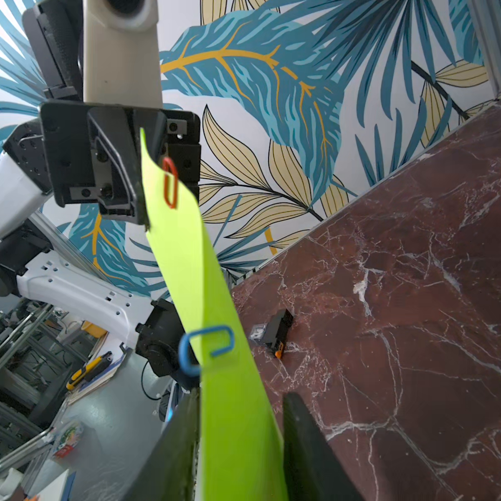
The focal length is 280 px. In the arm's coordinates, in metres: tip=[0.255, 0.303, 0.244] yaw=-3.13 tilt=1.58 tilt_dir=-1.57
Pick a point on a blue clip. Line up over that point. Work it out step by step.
Blue clip: at (207, 347)
Going straight down, the gripper lands: below the image
Offset right in the image ~ 0.010 m
Offset up in the image ~ -0.005 m, ignoring height (the point only appears above the landing spot because of the viewpoint)
Image right, in the arm's axes = (cos(yaw), sin(yaw)) = (cos(-3.13), sin(-3.13)) = (-1.000, -0.012)
Image up, in the arm's axes = (-sin(yaw), cos(yaw)) = (0.012, -1.000)
Move = offset right * image right + offset up * image up = 0.010 * (-1.000, -0.012) + (-0.005) * (0.012, -1.000) = (-0.010, 0.005) m
New position = tip + move = (0.255, 0.303) + (-0.010, 0.005) = (0.245, 0.308) m
Distance to move = sqrt((-0.010)**2 + 0.005**2) = 0.011 m
Lined up before the move (within 0.02 m)? 0.011 < 0.02, so yes
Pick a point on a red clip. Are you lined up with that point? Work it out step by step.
Red clip: at (170, 182)
Going straight down, the gripper lands: below the image
Offset right in the image ~ 0.013 m
Offset up in the image ~ 0.040 m
Image right, in the arm's axes = (cos(yaw), sin(yaw)) = (cos(-3.13), sin(-3.13)) = (-1.000, -0.012)
Image up, in the arm's axes = (-sin(yaw), cos(yaw)) = (0.012, -1.000)
Move = offset right * image right + offset up * image up = 0.013 * (-1.000, -0.012) + 0.040 * (0.012, -1.000) = (-0.013, -0.040) m
New position = tip + move = (0.255, 0.303) + (-0.013, -0.040) = (0.242, 0.263) m
Distance to move = sqrt((-0.013)**2 + (-0.040)**2) = 0.042 m
Lined up (within 0.02 m)? 0.042 >= 0.02, so no
